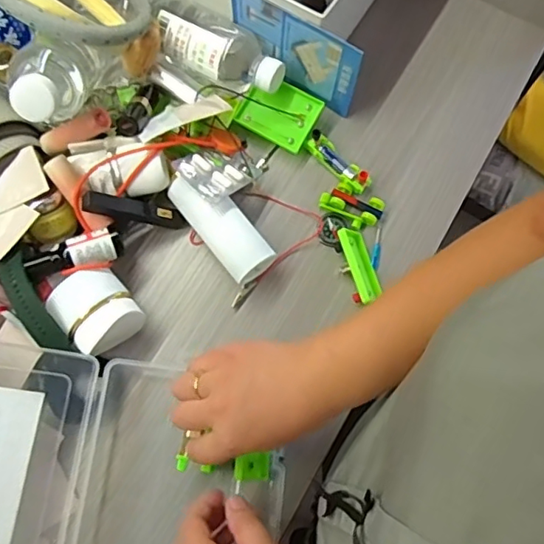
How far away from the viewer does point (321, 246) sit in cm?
55.1

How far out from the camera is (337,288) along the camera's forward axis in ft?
1.786

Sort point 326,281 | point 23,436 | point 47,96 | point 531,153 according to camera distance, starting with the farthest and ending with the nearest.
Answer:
point 531,153, point 326,281, point 23,436, point 47,96

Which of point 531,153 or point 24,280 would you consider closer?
point 24,280

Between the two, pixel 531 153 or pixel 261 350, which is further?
pixel 531 153

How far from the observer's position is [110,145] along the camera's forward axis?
20.31 inches

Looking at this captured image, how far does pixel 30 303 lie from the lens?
0.462 m

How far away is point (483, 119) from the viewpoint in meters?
0.606

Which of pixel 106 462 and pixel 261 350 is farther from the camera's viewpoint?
pixel 106 462

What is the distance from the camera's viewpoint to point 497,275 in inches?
13.90

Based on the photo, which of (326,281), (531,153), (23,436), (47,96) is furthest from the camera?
(531,153)

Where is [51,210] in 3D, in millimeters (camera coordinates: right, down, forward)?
(-194, -54, 498)

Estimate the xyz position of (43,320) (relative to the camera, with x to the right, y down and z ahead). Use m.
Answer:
(-0.189, 0.040, 0.468)

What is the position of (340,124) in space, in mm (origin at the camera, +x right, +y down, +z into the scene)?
(72, -155, 587)

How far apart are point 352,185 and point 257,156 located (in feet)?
0.345

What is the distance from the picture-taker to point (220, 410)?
0.410 m

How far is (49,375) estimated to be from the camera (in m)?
0.471

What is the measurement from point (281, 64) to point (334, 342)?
0.296m

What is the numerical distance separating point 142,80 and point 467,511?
48.6cm

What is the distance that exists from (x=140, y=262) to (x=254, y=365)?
0.204 metres

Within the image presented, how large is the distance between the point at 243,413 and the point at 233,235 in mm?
176

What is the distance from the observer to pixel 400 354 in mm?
374

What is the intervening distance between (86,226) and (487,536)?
0.401 m
